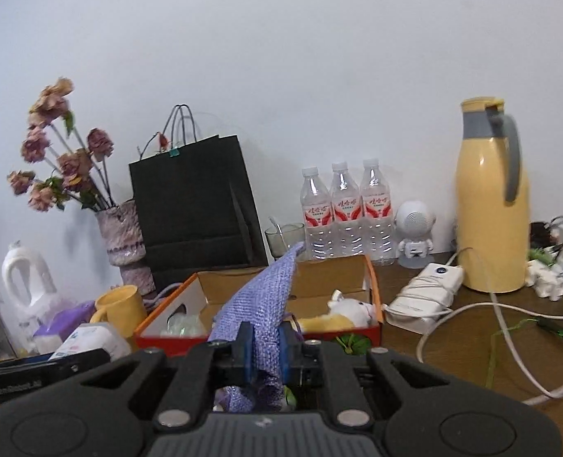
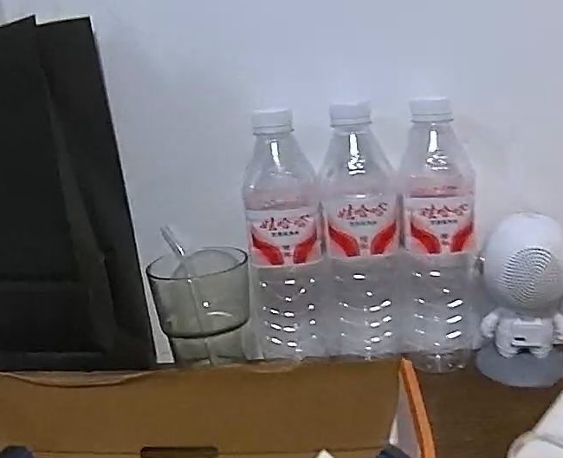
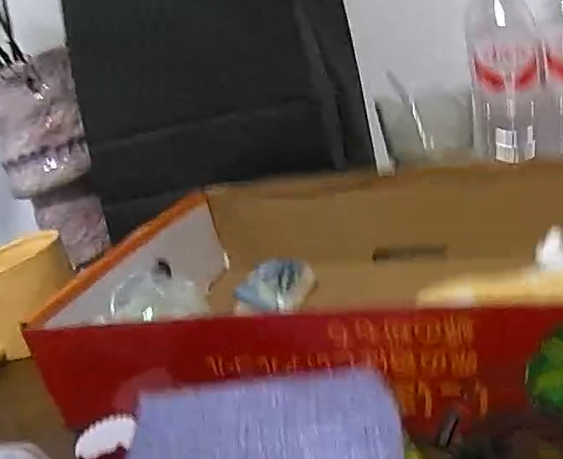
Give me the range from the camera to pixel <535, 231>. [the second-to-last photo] The scene depth at pixel <535, 231> is 19.1 in.
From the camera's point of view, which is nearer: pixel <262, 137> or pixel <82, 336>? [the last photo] In the depth comparison of pixel <262, 137> and pixel <82, 336>, the closer one is pixel <82, 336>.
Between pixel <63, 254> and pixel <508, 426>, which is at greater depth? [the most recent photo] As for pixel <63, 254> and pixel <508, 426>, the farther away is pixel <63, 254>.
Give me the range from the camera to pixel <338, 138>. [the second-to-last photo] Looking through the camera, pixel <338, 138> is about 20.2 in away.
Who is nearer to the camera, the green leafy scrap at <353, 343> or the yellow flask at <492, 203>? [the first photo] The green leafy scrap at <353, 343> and the yellow flask at <492, 203> differ in depth, and the closer of them is the green leafy scrap.
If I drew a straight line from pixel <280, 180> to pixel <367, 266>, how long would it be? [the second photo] The direct distance between pixel <280, 180> and pixel <367, 266> works out to 3.8 in.
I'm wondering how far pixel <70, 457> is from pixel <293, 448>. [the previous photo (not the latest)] In the real scene, pixel <293, 448> and pixel <70, 457> are separated by 6.6 in, point to point.
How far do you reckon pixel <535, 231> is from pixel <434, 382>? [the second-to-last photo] The actual distance between pixel <535, 231> and pixel <434, 382> is close to 5.9 in.
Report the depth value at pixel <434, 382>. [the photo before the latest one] Relative to the camera, pixel <434, 382> sits at a depth of 20.6 in.
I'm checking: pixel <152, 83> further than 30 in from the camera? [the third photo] No
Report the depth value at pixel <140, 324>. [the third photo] Pixel <140, 324> has a depth from the camera of 11.3 in.
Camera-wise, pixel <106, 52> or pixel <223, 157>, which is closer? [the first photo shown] In the depth comparison of pixel <106, 52> and pixel <223, 157>, the closer one is pixel <223, 157>.
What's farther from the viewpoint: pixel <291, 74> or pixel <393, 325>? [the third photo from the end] From the camera's viewpoint, the farther of pixel <291, 74> and pixel <393, 325> is pixel <291, 74>.
